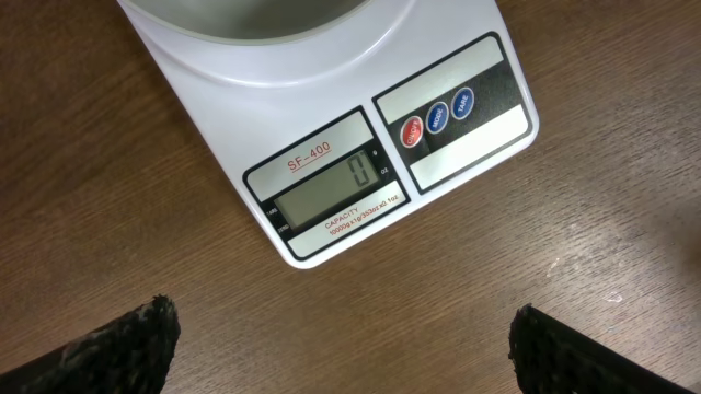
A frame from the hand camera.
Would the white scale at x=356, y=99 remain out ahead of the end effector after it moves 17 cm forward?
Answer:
No.
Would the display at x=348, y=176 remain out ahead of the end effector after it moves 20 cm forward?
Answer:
No.
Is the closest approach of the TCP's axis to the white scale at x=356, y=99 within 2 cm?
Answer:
No.
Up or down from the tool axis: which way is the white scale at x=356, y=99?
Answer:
Up.
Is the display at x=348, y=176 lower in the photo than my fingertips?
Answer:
No.
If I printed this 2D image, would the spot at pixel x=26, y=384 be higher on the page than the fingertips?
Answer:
No.
